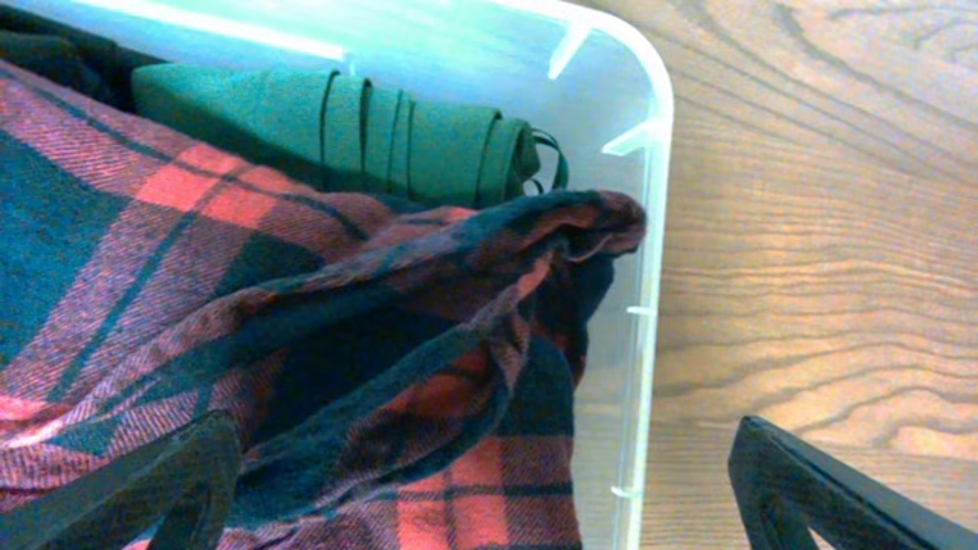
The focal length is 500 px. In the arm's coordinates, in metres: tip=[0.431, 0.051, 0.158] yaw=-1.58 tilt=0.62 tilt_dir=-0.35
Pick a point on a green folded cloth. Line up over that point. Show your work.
Green folded cloth: at (382, 138)
Spot straight below the gripper: (453, 427)
Offset right in the image ~ -0.021 m
Offset up in the image ~ 0.087 m
Image right, in the arm's axes = (cos(yaw), sin(yaw)) = (cos(-1.58), sin(-1.58)) = (-0.009, -1.000)
Image up, in the arm's axes = (-sin(yaw), cos(yaw)) = (1.000, -0.009)
Move = offset right * image right + offset up * image up = -0.021 * (-0.009, -1.000) + 0.087 * (1.000, -0.009) = (0.087, 0.020) m
Goal = tip + move = (0.431, 0.051) + (0.087, 0.020) = (0.518, 0.071) m
Distance to move = sqrt(0.087**2 + 0.020**2) = 0.089 m
Lined up before moving (within 0.02 m)? 0.089 >= 0.02, so no
